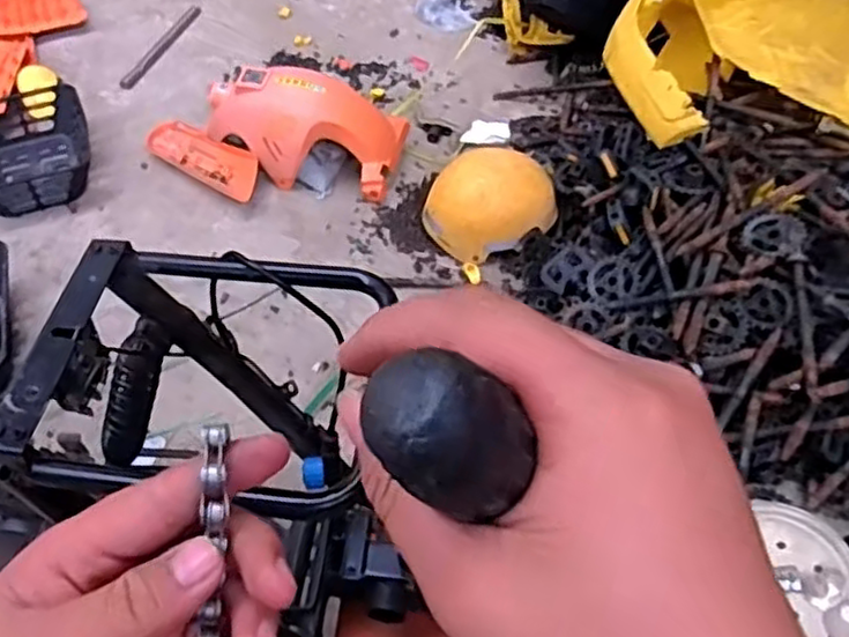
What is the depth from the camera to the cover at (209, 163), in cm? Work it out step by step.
Edge pixels: (149, 132), (256, 185)
Physical span parallel to the image plane: about 27.3 cm
Span in the image = sqrt((256 - 149)^2 + (185 - 132)^2) = 119 px
Focal length: about 770 px
Depth = focal length * physical span / span in the image = 770 * 27.3 / 119 = 176.6 cm
